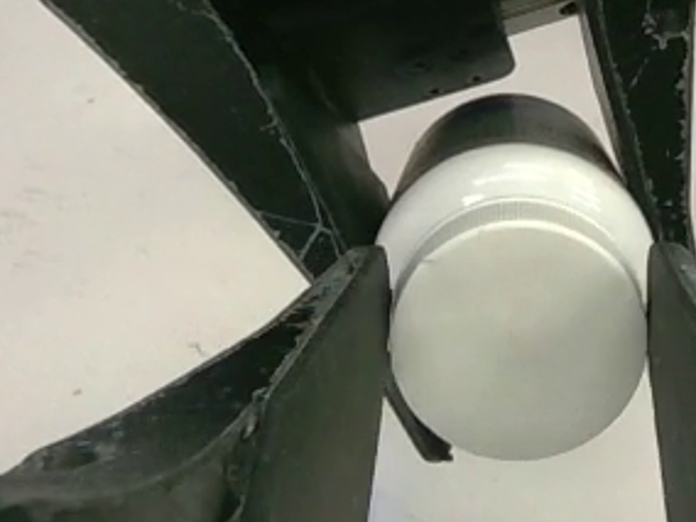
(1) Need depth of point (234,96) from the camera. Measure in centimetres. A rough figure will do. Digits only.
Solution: 16
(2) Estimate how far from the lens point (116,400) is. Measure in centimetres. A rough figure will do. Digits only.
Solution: 47
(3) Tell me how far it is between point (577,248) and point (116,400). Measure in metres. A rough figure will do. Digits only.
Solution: 0.37
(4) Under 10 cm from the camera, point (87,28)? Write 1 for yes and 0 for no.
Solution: 0
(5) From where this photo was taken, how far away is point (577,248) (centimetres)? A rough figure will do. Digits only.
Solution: 14
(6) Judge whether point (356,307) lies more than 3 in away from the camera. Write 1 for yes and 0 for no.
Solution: 1
